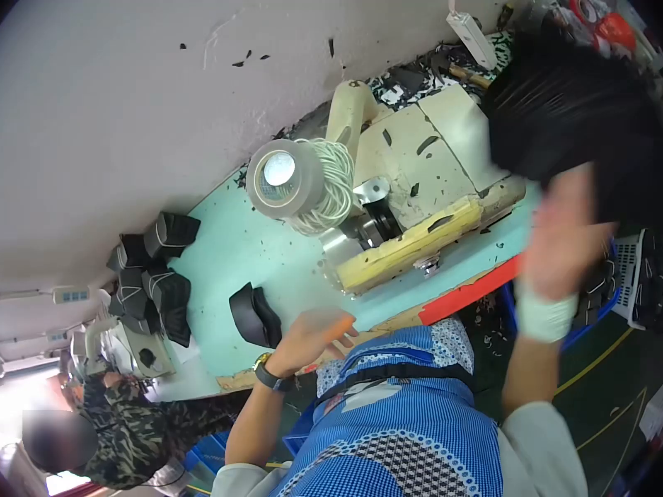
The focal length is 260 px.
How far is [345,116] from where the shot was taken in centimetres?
27.0

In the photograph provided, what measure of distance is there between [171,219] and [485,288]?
0.760 m

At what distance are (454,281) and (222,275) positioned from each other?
570mm

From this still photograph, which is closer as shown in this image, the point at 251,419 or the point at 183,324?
the point at 251,419

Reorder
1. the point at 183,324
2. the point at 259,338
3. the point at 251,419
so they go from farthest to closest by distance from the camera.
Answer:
the point at 183,324
the point at 259,338
the point at 251,419

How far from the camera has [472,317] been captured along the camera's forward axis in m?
1.137

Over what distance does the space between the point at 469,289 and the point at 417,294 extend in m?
0.113

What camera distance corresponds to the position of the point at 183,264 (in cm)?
70.3

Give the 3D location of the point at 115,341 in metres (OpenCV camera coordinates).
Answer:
(-0.850, 0.370, 0.684)

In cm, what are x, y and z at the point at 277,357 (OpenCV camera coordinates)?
(-7.4, 15.1, 32.3)

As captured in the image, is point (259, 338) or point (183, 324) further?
point (183, 324)

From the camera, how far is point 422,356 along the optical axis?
36.3 centimetres

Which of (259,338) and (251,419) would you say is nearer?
(251,419)

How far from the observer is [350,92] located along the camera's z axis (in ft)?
0.885

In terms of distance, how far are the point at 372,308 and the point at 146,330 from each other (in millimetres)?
730

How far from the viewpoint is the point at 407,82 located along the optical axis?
481mm

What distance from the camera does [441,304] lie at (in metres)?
0.474

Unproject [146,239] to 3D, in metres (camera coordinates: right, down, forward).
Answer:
(-0.535, -0.025, 0.598)

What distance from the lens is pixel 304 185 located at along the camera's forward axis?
16.6cm

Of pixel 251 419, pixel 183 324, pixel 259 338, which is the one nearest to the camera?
pixel 251 419

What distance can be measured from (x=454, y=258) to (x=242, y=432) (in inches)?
19.49

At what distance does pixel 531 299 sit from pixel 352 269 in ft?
0.852

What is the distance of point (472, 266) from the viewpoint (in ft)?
1.497
